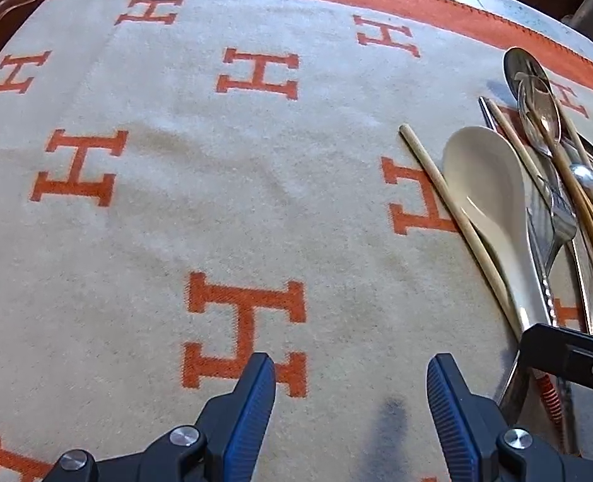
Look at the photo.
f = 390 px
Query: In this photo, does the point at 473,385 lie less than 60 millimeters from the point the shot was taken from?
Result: Nope
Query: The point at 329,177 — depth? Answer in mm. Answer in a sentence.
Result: From the lens, the point at 329,177 is about 183 millimeters away.
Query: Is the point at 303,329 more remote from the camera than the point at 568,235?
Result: Nope
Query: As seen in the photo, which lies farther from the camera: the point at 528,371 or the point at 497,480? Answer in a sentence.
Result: As for the point at 528,371 and the point at 497,480, the farther away is the point at 528,371.
